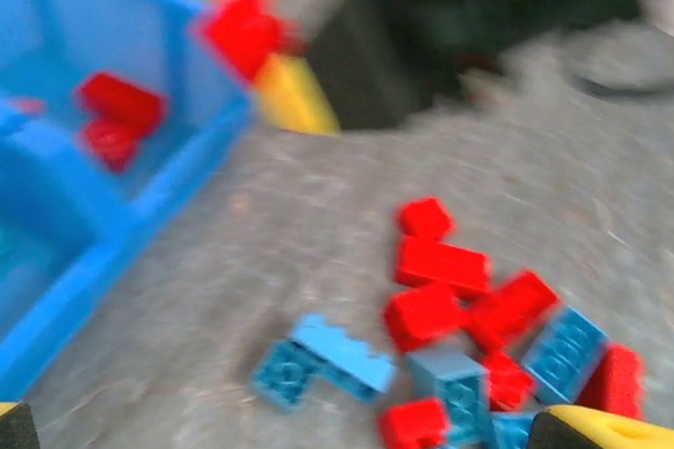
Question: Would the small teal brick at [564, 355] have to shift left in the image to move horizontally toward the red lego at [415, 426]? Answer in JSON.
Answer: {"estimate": "yes"}

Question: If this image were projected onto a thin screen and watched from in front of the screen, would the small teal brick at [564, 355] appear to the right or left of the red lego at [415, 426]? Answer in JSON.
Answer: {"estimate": "right"}

